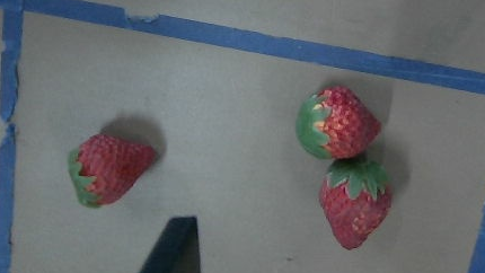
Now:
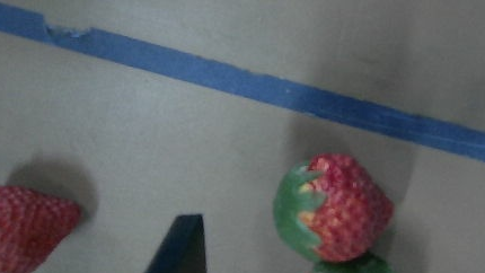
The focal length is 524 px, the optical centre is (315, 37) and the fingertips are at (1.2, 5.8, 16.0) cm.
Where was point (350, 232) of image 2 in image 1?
[349, 133]
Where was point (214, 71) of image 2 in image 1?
[247, 38]
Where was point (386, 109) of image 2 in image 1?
[369, 54]
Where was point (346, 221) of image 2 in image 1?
[346, 125]
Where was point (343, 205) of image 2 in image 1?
[343, 114]
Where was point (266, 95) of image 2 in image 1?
[284, 52]
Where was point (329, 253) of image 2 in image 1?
[336, 149]
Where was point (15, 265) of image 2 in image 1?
[114, 185]
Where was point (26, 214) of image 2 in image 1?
[119, 150]
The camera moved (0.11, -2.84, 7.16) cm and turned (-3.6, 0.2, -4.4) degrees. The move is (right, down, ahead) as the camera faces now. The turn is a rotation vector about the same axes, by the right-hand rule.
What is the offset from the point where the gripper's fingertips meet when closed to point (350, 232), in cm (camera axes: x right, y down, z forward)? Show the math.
Same point in image 1: (349, 133)
Lens distortion: small
Corrected for the turn = (349, 133) rotated by (3.6, -0.2, 4.4) degrees = (341, 102)
Disparity in y = 102 − 232 = -130 px
Pixels from centre = 102 − 37 = 65 px
Depth = (focal length × move down − pixels from centre × move ahead) ÷ disparity = (524 × (-2.84) − 65 × 7.16) ÷ (-130) = (-1488.16 − 465.4) ÷ (-130) = -1953.56 ÷ (-130) = 15.0 cm
Right of the camera = (x − centre x) × depth ÷ focal length = (350 − 315) × 15.0 ÷ 524 = 1.0 cm
Down from the camera = (y − centre y) × depth ÷ focal length = (232 − 37) × 15.0 ÷ 524 = 5.6 cm
From the fingertips = (right, down, depth) − fingertips = (1.0, 5.6, 15.0) − (1.2, 5.8, 16.0) = (-0.2, -0.2, -1.0) cm
Would closing now pinch that exact spot? yes
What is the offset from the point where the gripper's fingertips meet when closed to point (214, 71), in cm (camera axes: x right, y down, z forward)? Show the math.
Same point in image 1: (247, 38)
Lens distortion: small
Corrected for the turn = (247, 38) rotated by (3.6, -0.2, 4.4) degrees = (246, 0)
Disparity in y = 0 − 71 = -71 px
Pixels from centre = 0 − 37 = -37 px
Depth = (focal length × move down − pixels from centre × move ahead) ÷ disparity = (524 × (-2.84) − (-37) × 7.16) ÷ (-71) = (-1488.16 − (-264.92)) ÷ (-71) = -1223.24 ÷ (-71) = 17.2 cm
Right of the camera = (x − centre x) × depth ÷ focal length = (214 − 315) × 17.2 ÷ 524 = -3.3 cm
Down from the camera = (y − centre y) × depth ÷ focal length = (71 − 37) × 17.2 ÷ 524 = 1.1 cm
From the fingertips = (right, down, depth) − fingertips = (-3.3, 1.1, 17.2) − (1.2, 5.8, 16.0) = (-4.5, -4.7, 1.2) cm
Would closing now pinch that exact spot? no
